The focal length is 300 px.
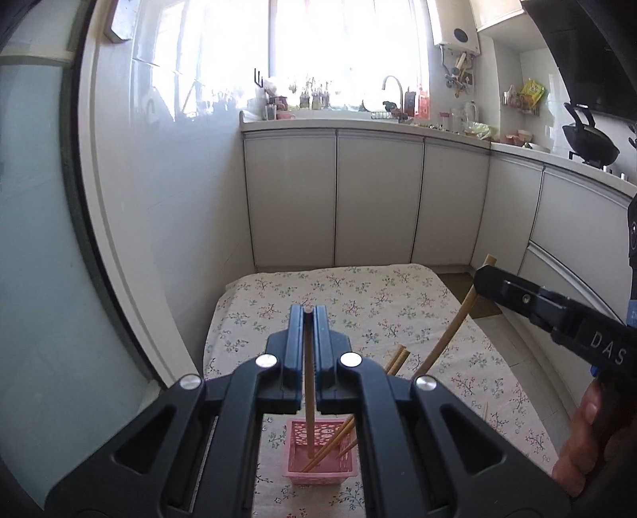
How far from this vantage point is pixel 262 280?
660 millimetres

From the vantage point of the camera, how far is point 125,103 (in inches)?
6.30

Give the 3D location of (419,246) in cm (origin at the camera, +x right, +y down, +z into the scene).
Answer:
(55.5, -2.0, 111.9)

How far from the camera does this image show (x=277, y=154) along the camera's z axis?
0.96 metres

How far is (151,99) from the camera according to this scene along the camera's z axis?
0.33m

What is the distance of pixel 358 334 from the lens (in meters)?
0.48

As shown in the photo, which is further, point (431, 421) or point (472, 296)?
point (472, 296)

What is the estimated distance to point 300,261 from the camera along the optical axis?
1167mm

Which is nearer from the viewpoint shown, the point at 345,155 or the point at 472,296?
the point at 472,296

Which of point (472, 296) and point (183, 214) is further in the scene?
point (183, 214)

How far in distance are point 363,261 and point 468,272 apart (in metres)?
0.67

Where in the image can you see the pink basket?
[319, 466]

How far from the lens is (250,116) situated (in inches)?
38.24

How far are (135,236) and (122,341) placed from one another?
0.378ft

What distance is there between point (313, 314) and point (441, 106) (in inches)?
68.88

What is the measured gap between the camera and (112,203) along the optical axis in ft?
0.56

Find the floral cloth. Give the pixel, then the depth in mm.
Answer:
(358, 295), 598 mm

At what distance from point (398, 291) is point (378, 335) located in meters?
0.17

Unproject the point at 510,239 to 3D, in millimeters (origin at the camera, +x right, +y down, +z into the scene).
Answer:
(909, -50, 817)
